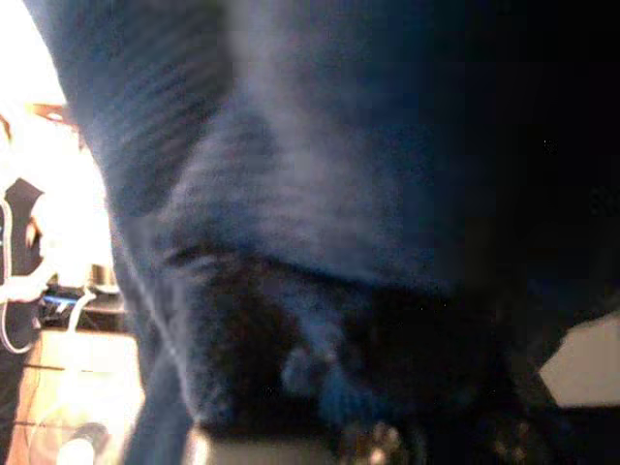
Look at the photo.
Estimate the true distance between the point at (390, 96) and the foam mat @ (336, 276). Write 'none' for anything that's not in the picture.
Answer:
none
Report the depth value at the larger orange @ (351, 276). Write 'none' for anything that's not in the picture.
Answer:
none
